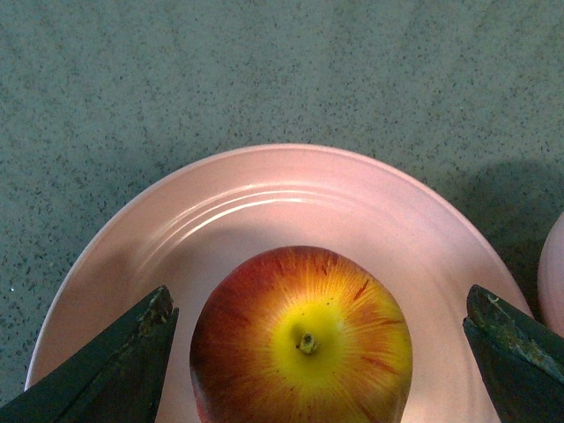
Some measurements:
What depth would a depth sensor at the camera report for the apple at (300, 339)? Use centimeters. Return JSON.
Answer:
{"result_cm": 9.4}
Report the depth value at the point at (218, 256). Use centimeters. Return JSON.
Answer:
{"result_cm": 17.1}
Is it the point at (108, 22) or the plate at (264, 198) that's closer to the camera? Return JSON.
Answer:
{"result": "plate at (264, 198)"}
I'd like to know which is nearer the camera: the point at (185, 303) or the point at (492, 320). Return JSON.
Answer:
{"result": "point at (492, 320)"}
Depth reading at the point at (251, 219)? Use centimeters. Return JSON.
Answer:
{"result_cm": 17.9}
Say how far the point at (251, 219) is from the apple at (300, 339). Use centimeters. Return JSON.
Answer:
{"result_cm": 9.3}
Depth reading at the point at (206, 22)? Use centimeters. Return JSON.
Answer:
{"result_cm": 27.4}
